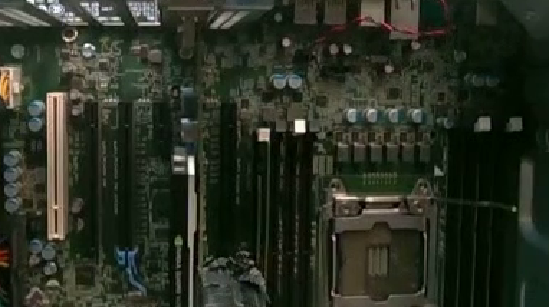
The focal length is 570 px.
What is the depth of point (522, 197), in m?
0.36
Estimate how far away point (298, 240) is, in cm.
34.9
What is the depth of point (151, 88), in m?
0.34
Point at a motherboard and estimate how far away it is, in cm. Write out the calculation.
Pixel: (252, 171)
Edge pixels: (4, 172), (449, 168)
Apparent size = sqrt((449 - 4)^2 + (172 - 168)^2) = 445 px
True size ≈ 27.4 cm
Depth = focal length * true size / apparent size = 570 * 27.4 / 445 = 35.1 cm
